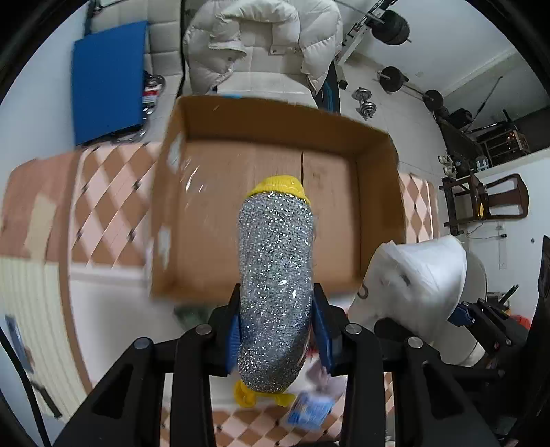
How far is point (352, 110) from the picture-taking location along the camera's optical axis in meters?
1.376

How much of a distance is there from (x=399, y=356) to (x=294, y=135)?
0.335 meters

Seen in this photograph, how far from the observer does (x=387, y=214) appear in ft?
1.049

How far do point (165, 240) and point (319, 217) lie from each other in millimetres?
250

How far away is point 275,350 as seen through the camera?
0.090 metres

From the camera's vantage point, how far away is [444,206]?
5.234 feet

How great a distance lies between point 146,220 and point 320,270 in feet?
0.996

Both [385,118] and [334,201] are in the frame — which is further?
[385,118]

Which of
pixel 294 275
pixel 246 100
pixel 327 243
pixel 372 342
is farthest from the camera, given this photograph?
pixel 327 243

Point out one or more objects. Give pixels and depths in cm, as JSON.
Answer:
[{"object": "cardboard box", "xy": [275, 113], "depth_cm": 26.7}, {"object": "silver scrubber", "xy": [276, 285], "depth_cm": 9.4}]

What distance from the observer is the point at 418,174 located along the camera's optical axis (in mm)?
1515

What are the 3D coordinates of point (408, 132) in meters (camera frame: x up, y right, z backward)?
(0.970, 1.258, -1.562)

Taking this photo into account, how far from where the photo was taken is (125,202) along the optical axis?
28.4 cm

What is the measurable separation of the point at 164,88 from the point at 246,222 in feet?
2.884

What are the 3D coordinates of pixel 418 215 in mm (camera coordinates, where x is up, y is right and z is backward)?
(48, 361, -452)

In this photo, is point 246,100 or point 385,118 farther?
point 385,118

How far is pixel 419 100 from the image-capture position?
1.774 m

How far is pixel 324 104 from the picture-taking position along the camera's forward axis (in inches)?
45.63
